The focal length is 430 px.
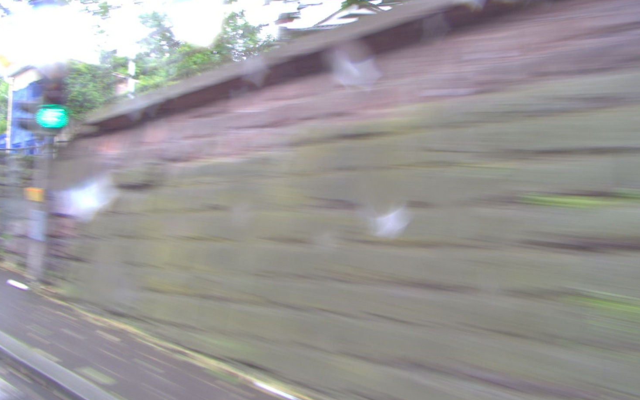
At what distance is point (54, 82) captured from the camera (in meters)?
6.73

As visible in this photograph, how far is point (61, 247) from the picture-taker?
676 cm

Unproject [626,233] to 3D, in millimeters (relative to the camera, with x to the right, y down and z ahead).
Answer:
(1790, 189, 2419)

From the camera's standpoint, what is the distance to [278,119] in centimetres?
437

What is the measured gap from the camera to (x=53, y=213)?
6960mm

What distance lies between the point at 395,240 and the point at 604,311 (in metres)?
1.43

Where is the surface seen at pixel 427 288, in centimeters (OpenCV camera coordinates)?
(78, 62, 303)

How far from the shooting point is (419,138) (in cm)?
341

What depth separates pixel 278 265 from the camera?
3.87 meters

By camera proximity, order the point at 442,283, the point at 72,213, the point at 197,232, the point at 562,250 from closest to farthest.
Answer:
1. the point at 562,250
2. the point at 442,283
3. the point at 197,232
4. the point at 72,213

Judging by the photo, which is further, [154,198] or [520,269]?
[154,198]

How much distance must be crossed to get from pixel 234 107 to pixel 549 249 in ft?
11.4

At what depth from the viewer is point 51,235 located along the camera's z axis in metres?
6.96

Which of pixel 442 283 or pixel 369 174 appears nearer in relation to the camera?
pixel 442 283

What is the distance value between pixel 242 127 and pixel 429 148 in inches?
87.3

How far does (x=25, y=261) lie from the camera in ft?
24.6

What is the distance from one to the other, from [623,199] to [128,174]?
5.21 meters

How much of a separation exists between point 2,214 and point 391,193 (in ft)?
25.7

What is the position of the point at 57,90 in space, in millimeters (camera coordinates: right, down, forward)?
(-3985, -1591, 6892)

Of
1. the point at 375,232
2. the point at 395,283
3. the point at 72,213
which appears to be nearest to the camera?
the point at 395,283

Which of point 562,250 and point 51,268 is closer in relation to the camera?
point 562,250

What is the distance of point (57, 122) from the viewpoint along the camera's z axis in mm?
6866

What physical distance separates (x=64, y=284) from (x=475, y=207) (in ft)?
20.1
